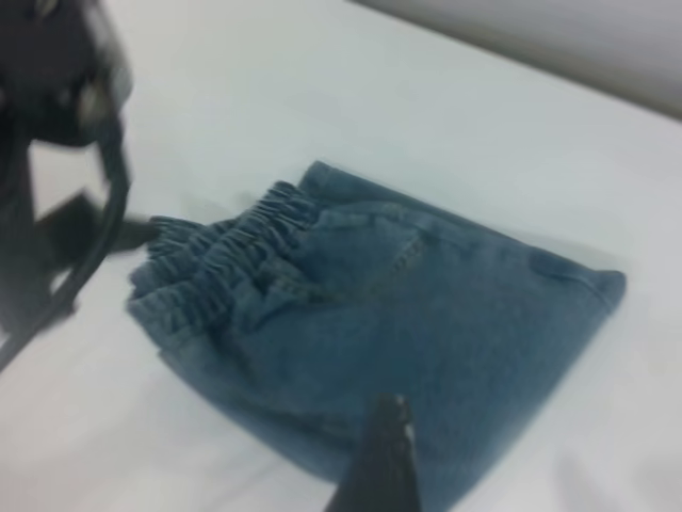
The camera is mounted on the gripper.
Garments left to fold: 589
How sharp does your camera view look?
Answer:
The view is soft and somewhat blurry, especially the dark parts close to the camera.
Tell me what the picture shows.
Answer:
A folded piece of blue denim-like clothing with a gathered elastic band lies on a white surface, with dark gripper parts blurred at the left and bottom edges.
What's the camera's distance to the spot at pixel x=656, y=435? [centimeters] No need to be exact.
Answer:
40
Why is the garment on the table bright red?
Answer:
It isn't red; it's blue.
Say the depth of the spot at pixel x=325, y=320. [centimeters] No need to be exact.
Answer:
48
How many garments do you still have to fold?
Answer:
I still have 589 garments to fold.
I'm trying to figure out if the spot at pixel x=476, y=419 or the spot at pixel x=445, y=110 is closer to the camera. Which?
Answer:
spot at pixel x=476, y=419
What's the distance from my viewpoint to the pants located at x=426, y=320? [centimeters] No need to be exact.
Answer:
47
